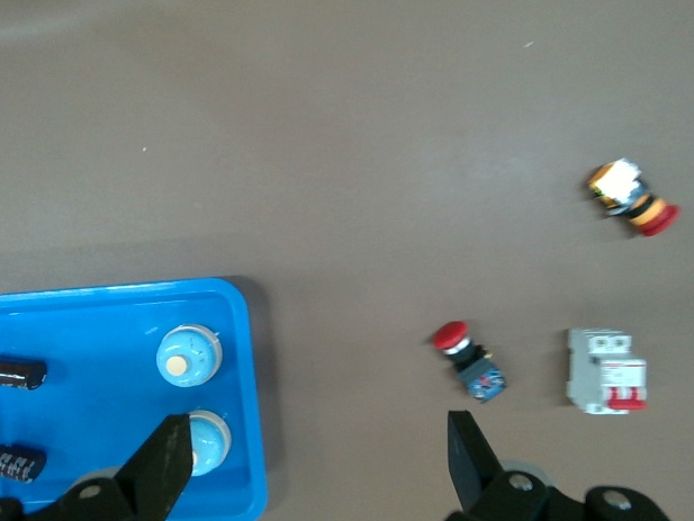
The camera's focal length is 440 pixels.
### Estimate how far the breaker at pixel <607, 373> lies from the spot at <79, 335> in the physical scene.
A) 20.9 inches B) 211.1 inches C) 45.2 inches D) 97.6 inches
A

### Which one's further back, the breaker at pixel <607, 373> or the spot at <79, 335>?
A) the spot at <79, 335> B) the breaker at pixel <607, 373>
A

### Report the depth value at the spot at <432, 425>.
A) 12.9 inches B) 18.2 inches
B

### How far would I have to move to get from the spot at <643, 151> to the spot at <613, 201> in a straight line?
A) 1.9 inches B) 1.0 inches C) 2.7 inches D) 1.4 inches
C

